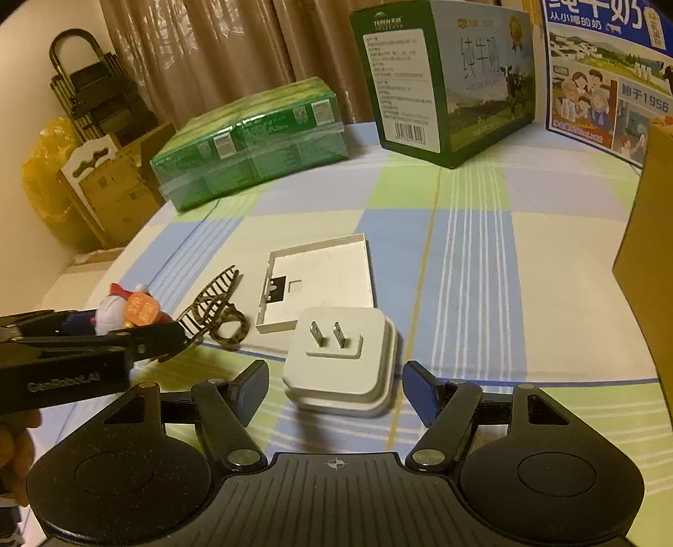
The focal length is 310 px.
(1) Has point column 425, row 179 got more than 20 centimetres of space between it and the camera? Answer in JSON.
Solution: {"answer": true}
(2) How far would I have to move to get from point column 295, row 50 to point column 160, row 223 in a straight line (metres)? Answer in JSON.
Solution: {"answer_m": 1.034}
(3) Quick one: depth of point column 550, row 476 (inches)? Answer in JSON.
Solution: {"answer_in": 1.7}
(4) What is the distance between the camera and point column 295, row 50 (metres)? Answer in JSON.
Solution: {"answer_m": 0.987}
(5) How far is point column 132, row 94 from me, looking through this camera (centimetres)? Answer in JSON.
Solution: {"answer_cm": 129.2}
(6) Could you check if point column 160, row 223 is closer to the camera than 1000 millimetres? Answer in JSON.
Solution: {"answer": true}
